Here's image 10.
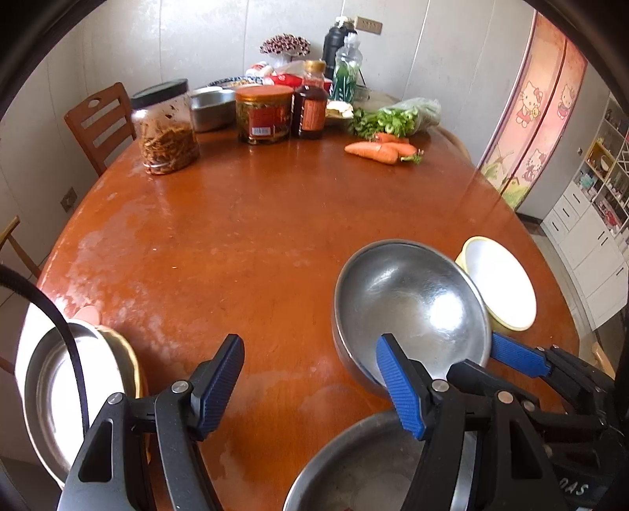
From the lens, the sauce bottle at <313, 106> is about 33.5 centimeters away.
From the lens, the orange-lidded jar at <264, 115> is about 32.1 centimeters away.
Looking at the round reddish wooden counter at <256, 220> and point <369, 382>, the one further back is the round reddish wooden counter at <256, 220>.
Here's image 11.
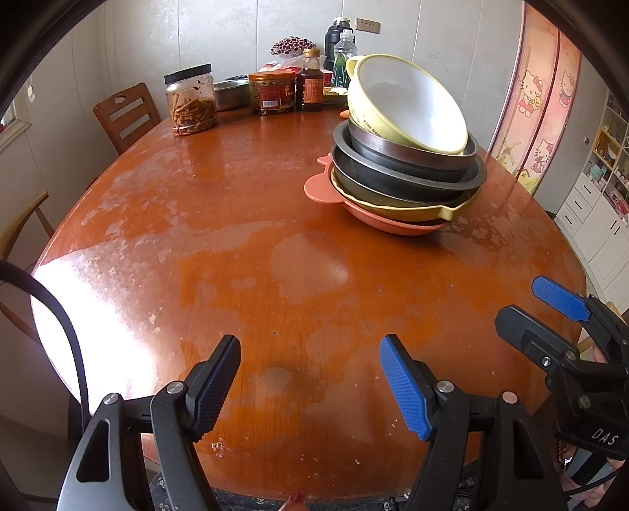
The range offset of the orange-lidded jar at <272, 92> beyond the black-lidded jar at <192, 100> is 6.7 centimeters.
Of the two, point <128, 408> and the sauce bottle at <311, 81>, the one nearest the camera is point <128, 408>.
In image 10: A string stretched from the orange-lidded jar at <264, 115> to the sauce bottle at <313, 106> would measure 8.3 centimeters.
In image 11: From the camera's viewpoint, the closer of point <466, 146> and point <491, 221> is point <466, 146>.
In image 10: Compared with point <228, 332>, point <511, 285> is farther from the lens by 2.9 centimeters.
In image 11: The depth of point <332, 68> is 57.0 centimeters.
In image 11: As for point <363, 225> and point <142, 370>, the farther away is point <363, 225>.
